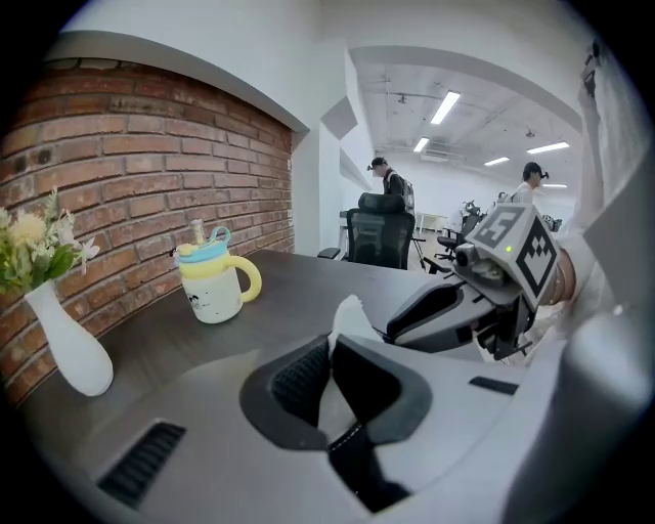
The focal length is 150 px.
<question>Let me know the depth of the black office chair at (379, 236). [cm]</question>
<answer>114.9cm</answer>
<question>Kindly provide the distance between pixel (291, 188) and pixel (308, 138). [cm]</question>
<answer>33.6cm</answer>
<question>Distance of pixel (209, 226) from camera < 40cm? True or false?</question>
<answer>false</answer>
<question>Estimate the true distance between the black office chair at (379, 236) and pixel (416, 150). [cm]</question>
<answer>520.8cm</answer>
